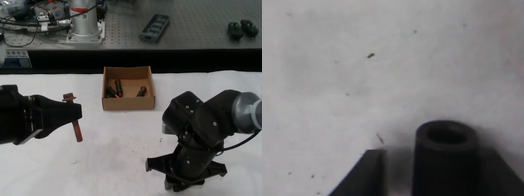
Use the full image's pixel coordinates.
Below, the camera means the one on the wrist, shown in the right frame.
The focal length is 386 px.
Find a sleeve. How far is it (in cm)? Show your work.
Pixel: (444, 187)
Endpoints: (412, 185), (476, 189)
Apparent span = √((476 - 412)² + (189 - 185)²) = 64 px
True span ≈ 1.8 cm
Distance = focal length × true span / apparent span = 386 × 1.8 / 64 = 10.9 cm
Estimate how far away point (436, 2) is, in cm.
10.2
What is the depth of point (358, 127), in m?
0.118
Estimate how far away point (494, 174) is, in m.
0.102
